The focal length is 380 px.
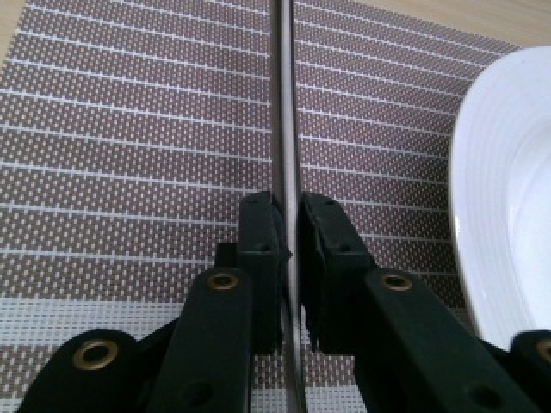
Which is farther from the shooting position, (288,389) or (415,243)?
(415,243)

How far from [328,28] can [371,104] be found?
0.044m

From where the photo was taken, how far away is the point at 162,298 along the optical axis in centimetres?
10.2

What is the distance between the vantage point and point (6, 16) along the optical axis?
0.401 feet

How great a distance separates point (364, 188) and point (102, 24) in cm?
11.4

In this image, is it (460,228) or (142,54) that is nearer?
(460,228)

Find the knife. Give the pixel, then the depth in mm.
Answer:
(283, 112), 100 mm

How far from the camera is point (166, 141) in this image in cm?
12.2

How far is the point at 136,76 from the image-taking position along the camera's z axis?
5.09 inches

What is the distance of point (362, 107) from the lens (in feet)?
0.524

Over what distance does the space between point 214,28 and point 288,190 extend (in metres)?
0.092

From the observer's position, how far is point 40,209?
101 millimetres

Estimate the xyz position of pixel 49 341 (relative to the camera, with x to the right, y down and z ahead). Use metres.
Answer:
(-0.056, 0.033, 0.089)

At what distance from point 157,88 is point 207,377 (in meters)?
0.108

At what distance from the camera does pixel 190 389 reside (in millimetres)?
48

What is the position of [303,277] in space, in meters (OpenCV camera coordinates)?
(0.007, 0.018, 0.093)

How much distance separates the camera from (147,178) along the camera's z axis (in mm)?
115
